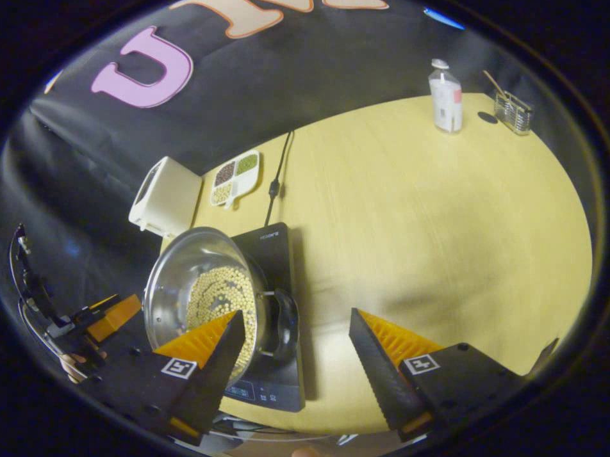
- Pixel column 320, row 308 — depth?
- 17.6 centimeters.
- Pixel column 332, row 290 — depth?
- 17.9 centimeters.
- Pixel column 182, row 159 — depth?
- 36.2 centimeters.
